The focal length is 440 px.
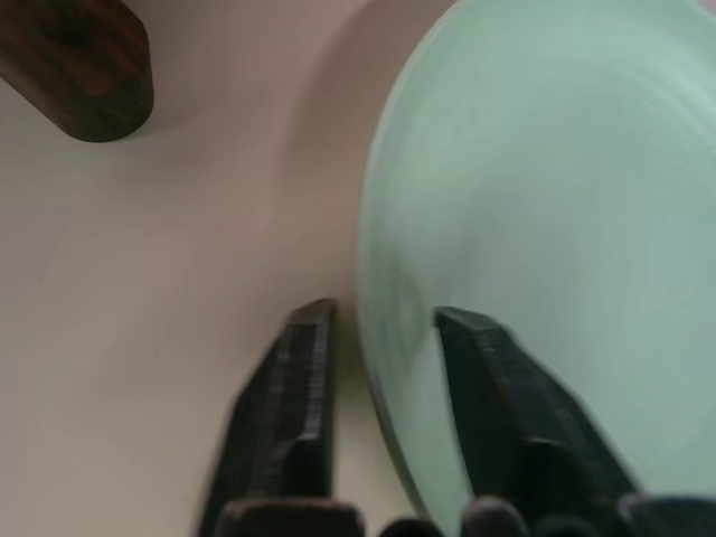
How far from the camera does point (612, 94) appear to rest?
144mm

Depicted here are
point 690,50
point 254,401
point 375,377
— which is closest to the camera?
point 254,401

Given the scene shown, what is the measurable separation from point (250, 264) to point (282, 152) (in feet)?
0.10

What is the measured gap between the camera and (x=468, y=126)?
0.377 ft

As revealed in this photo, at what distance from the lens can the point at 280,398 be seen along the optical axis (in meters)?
0.07

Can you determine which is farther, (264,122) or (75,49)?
(264,122)

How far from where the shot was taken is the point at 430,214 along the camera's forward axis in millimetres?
109

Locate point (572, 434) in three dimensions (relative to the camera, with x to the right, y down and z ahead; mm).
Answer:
(32, 24, 65)

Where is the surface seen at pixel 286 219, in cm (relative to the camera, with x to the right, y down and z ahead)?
(-1.6, -1.2, 10.7)

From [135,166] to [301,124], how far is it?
0.134 feet

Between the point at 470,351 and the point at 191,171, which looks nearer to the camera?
the point at 470,351

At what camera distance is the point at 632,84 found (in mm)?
146

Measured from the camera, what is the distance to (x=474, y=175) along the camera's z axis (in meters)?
0.12

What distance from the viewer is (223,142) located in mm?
106

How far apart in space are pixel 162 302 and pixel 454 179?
0.08m

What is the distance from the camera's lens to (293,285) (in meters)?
0.10

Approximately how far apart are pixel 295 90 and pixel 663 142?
129mm

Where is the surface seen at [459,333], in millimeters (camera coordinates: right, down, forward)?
(20, 13, 86)

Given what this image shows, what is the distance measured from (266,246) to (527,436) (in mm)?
68

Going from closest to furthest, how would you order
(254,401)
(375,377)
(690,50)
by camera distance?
(254,401) → (375,377) → (690,50)

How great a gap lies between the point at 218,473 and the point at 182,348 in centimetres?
4.1

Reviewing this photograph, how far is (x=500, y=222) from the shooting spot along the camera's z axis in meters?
0.12
